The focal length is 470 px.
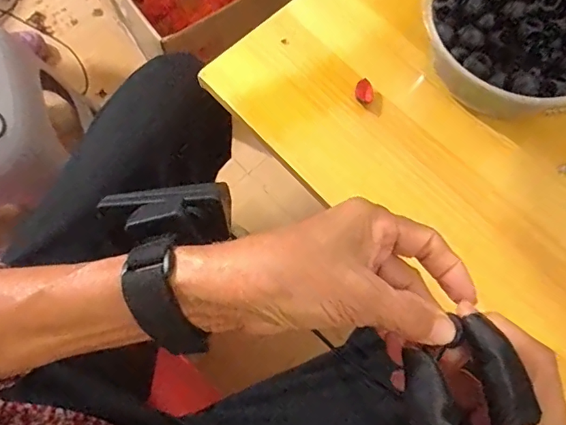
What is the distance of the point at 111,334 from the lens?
24.7cm

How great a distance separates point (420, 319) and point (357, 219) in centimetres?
5.6

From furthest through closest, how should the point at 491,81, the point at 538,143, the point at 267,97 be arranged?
the point at 267,97, the point at 538,143, the point at 491,81

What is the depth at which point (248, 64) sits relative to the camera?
39.1 centimetres

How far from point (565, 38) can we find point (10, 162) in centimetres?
61.1

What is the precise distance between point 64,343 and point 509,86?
12.22 inches

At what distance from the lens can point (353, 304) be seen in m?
0.214

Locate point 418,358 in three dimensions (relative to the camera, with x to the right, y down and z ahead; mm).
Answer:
(68, 74, 237)

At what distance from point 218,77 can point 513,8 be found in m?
0.221

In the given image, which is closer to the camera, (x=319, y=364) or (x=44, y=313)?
(x=44, y=313)

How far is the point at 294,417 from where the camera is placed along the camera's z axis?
415 millimetres

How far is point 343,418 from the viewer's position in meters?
0.411

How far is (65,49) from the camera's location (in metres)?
0.993

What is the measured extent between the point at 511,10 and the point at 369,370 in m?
0.305

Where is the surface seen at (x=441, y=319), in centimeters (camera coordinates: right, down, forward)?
(7.8, 5.2, 23.1)

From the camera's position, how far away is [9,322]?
241 millimetres

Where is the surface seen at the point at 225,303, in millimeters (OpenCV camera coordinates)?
(-27, 42, 219)

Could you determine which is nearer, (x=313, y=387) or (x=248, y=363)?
(x=313, y=387)

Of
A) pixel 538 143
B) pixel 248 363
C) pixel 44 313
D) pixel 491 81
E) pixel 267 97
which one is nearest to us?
pixel 44 313

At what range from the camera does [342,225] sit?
23.4cm

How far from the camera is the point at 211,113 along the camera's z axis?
0.438m

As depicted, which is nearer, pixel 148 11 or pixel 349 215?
pixel 349 215
